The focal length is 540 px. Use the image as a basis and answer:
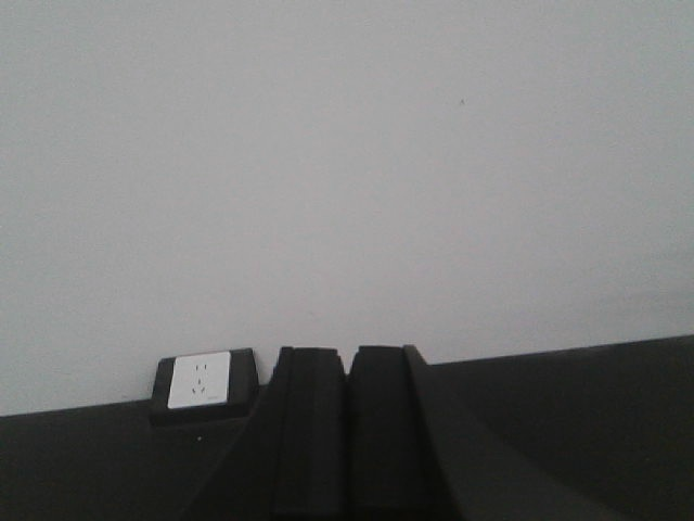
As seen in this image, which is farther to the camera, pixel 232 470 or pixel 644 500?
pixel 644 500

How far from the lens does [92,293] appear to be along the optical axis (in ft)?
2.669

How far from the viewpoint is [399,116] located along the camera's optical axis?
0.769 m

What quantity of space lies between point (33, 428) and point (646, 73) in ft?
3.399

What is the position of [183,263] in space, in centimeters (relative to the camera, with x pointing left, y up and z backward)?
(24.6, -2.9, -80.7)

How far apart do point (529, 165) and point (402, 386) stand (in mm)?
743

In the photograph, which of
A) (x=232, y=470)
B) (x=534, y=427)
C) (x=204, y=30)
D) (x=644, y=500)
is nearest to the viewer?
(x=232, y=470)

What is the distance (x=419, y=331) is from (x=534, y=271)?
7.80 inches

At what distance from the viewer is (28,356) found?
83.3cm

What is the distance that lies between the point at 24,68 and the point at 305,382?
2.708 feet

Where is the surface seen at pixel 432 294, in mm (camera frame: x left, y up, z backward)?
(-131, -79, -826)

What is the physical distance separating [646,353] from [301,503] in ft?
2.855

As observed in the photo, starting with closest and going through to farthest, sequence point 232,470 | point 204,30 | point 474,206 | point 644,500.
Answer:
point 232,470 < point 644,500 < point 204,30 < point 474,206

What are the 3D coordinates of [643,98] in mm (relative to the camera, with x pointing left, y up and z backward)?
(-421, 208, -766)

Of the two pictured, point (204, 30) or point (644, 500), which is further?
point (204, 30)

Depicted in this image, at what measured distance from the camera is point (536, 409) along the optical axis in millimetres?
701

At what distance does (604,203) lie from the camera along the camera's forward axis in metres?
0.798

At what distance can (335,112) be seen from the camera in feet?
2.514

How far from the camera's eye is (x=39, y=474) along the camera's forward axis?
695 mm

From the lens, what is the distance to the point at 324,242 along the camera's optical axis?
0.804 metres

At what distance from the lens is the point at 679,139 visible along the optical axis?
0.778m

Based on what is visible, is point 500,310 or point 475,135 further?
point 500,310

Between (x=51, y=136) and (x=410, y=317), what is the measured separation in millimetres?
589
